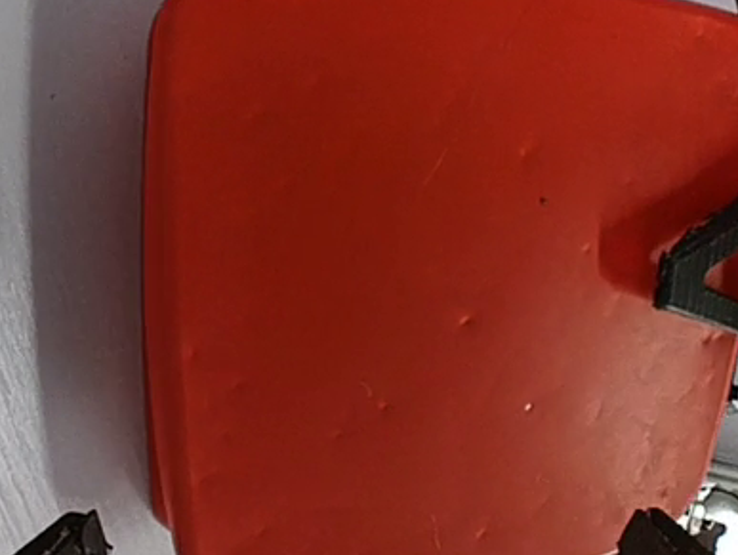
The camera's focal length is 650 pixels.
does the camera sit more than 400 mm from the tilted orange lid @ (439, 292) no
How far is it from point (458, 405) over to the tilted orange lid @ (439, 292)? Close to 31 mm.
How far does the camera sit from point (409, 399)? Estimated at 157 mm.
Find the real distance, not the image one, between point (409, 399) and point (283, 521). It's about 44 mm.
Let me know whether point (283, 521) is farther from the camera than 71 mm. yes
